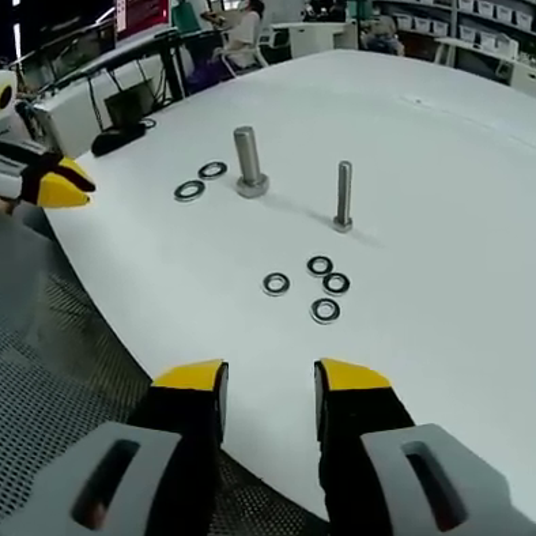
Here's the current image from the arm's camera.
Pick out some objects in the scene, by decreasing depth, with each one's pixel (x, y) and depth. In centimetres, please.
- metal washer: [212, 170]; 34.1 cm
- metal washer: [189, 191]; 31.6 cm
- silver metal bolt: [252, 184]; 28.3 cm
- silver metal bolt: [342, 221]; 23.3 cm
- metal washer: [320, 317]; 18.3 cm

